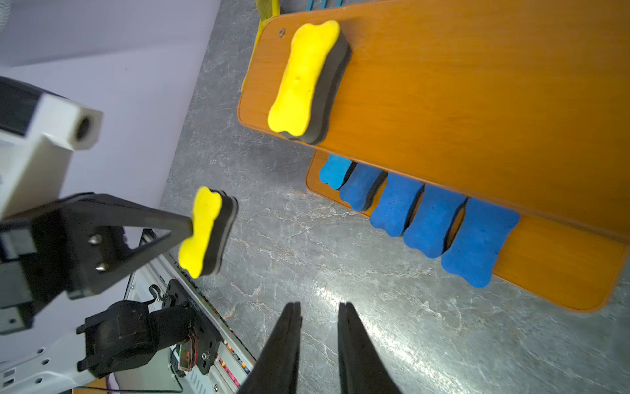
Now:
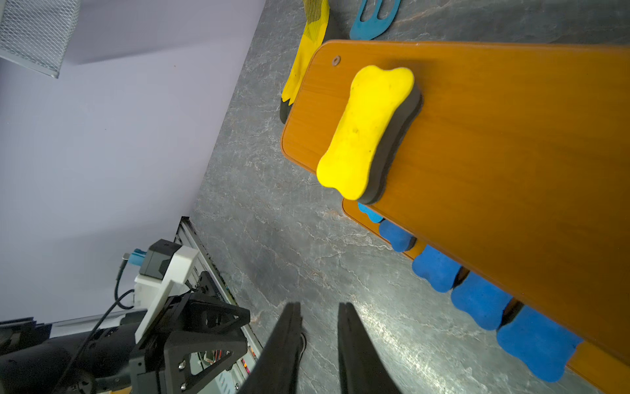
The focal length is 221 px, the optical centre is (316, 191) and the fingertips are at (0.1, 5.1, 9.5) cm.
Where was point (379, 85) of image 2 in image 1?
[313, 37]
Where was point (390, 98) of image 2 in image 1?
[323, 45]
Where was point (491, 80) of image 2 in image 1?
[399, 25]
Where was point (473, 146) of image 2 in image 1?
[391, 77]
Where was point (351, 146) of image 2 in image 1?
[295, 91]
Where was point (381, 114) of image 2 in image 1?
[316, 59]
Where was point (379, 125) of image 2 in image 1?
[315, 68]
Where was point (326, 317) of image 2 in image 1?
[300, 292]
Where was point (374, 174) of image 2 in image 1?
[316, 111]
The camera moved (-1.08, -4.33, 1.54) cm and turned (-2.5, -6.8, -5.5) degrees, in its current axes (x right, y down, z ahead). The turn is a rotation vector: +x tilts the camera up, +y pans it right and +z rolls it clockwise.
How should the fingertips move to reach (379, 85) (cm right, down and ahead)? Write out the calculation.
Match in image 1: (313, 37)
Lens distortion: small, but non-square pixels can throw off triangulation
Depth ≈ 12.2 cm
Right of the camera ≈ 3.5 cm
Down from the camera ≈ -5.5 cm
From the fingertips = (right, down, depth) − fingertips = (3.5, -5.5, 12.2) − (0.1, 5.1, 9.5) = (3.4, -10.6, 2.7) cm
If I closed now, would that point be between the fingertips? no
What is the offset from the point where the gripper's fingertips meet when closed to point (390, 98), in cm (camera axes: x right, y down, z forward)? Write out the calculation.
Match in image 1: (323, 45)
Lens distortion: small, but non-square pixels can throw off triangulation
Depth ≈ 11.6 cm
Right of the camera ≈ 3.9 cm
Down from the camera ≈ -4.6 cm
From the fingertips = (right, down, depth) − fingertips = (3.9, -4.6, 11.6) − (0.1, 5.1, 9.5) = (3.8, -9.7, 2.1) cm
If I closed now, would that point be between the fingertips? no
